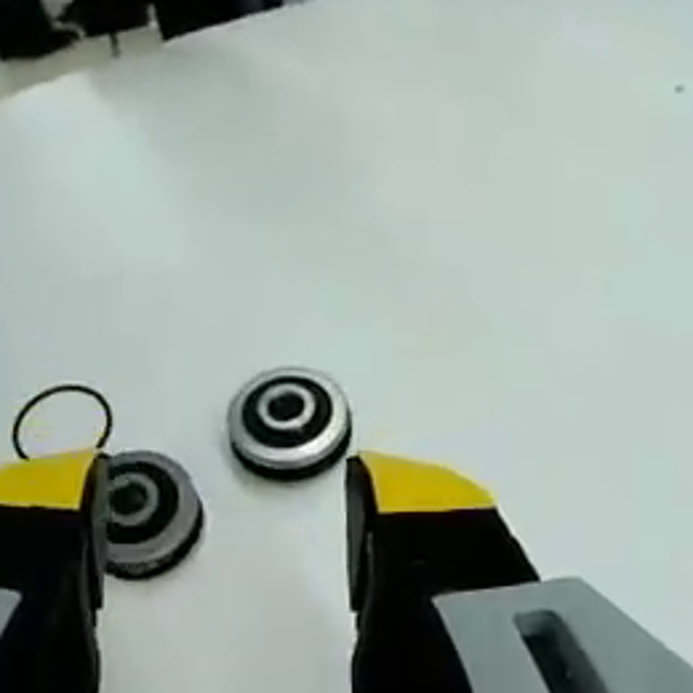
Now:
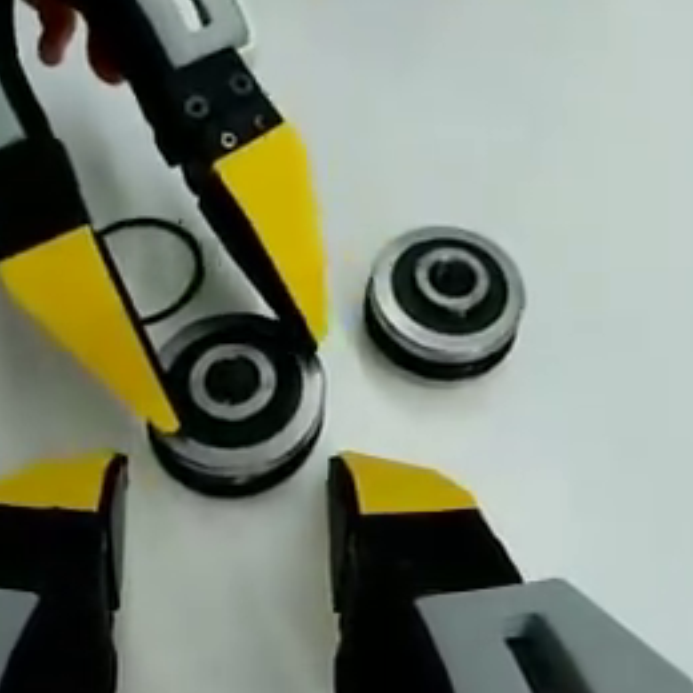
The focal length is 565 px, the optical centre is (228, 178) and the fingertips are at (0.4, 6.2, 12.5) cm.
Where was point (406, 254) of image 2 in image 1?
[251, 396]
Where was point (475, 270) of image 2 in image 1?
[304, 398]
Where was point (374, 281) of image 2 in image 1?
[231, 418]
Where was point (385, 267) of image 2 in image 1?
[237, 407]
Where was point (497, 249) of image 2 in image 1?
[326, 377]
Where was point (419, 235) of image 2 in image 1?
[265, 377]
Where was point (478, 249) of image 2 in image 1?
[308, 380]
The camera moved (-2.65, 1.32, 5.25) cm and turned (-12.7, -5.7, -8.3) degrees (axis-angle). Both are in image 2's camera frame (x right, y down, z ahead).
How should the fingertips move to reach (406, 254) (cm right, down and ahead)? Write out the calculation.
In image 1: (251, 396)
Lens distortion: small
With the camera's turn undone = (251, 396) rotated by (12.7, 5.7, 8.3) degrees = (283, 268)
Shift in x = 283 - 406 = -123 px
Pixels from centre = 283 - 228 = 55 px
Depth = (focal length · move right - pixels from centre · move ahead) / shift = (565 · (-2.65) - 55 · 5.25) / (-123) = (-1497.25 - 288.75) / (-123) = -1786 / (-123) = 14.5 cm
Right of the camera ≈ 4.8 cm
Down from the camera ≈ 2.0 cm
Offset = (right, down, depth) - fingertips = (4.8, 2.0, 14.5) - (0.4, 6.2, 12.5) = (4.4, -4.2, 2.0) cm
Is that point where the fingertips would close? no
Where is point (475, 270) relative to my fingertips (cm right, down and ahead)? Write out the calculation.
In image 1: (304, 398)
Lens distortion: too large to triangulate
Depth by eye ≈ 13.2 cm
Right of the camera ≈ 6.3 cm
Down from the camera ≈ 2.3 cm
Offset = (right, down, depth) - fingertips = (6.3, 2.3, 13.2) - (0.4, 6.2, 12.5) = (5.9, -3.9, 0.7) cm
Is that point where the fingertips would close? no
